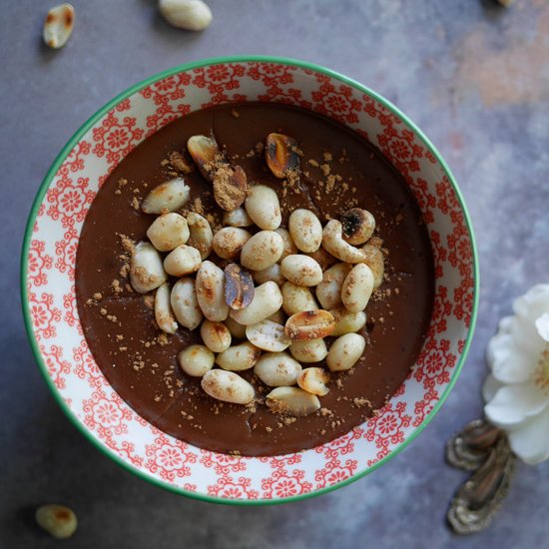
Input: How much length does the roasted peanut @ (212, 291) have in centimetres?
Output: In the real world, the longest dimension of the roasted peanut @ (212, 291) is about 1.6 centimeters.
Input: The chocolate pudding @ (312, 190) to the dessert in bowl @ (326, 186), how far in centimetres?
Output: Measured point to point, the chocolate pudding @ (312, 190) and the dessert in bowl @ (326, 186) are 0.4 centimeters apart.
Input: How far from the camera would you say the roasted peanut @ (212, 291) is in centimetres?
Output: From the lens, the roasted peanut @ (212, 291) is about 29.0 centimeters away.
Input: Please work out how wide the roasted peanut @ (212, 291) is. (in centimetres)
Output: Side to side, the width of the roasted peanut @ (212, 291) is about 0.7 centimeters.
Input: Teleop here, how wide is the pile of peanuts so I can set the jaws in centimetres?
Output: Side to side, the width of the pile of peanuts is about 6.8 centimeters.
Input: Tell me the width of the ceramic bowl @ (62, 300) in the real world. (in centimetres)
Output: The estimated width of the ceramic bowl @ (62, 300) is 12.0 centimeters.
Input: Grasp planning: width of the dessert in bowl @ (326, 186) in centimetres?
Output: The real-world width of the dessert in bowl @ (326, 186) is close to 12.1 centimeters.
